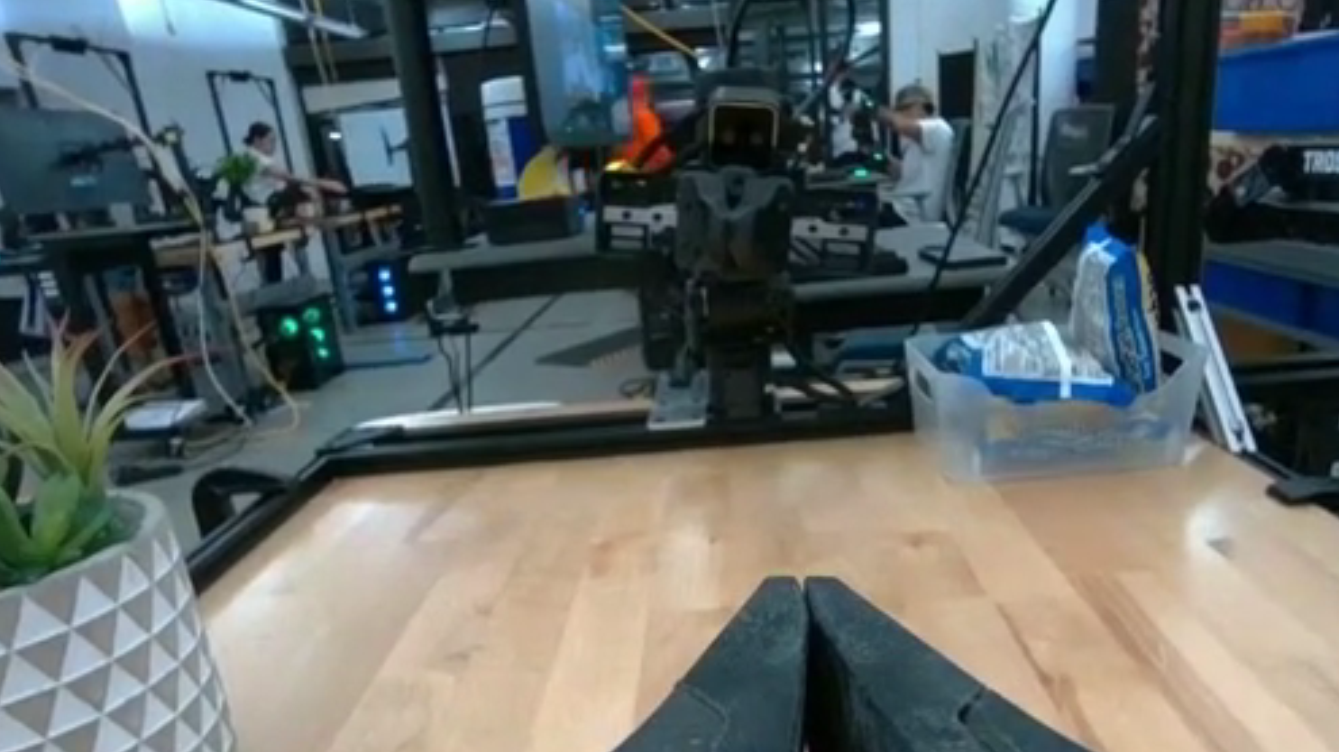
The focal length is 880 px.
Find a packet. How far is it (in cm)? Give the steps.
Pixel: (1113, 309)
Opposite edges: (1114, 239), (1114, 374)
Size in the image = 374 − 239 = 135 px
Physical size ≈ 9.7 cm
Distance from the camera = focal length × physical size ÷ size in the image = 880 × 9.7 ÷ 135 = 63.2 cm
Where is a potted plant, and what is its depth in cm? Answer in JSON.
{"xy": [44, 726], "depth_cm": 29.8}
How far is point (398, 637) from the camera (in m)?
0.492
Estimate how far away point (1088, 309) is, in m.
0.636
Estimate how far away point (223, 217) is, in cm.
450.0
